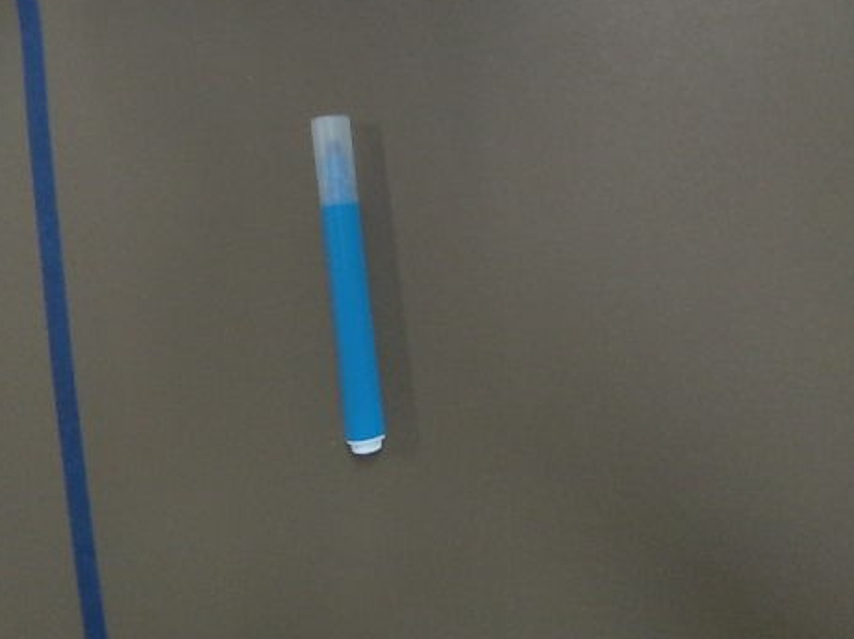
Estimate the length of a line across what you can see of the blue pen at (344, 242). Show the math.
Real span ≈ 13.2 cm
Opposite edges: (330, 115), (367, 452)
Apparent span = √((367 − 330)² + (452 − 115)²) = 339 px
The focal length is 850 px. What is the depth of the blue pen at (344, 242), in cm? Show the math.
Distance = focal length × real span / apparent span = 850 × 13.2 / 339 = 33.1 cm
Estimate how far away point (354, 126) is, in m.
0.346
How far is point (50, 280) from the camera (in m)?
0.363
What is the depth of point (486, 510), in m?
0.333
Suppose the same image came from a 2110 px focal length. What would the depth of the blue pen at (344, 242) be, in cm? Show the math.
Distance = focal length × real span / apparent span = 2110 × 13.2 / 339 = 82.2 cm
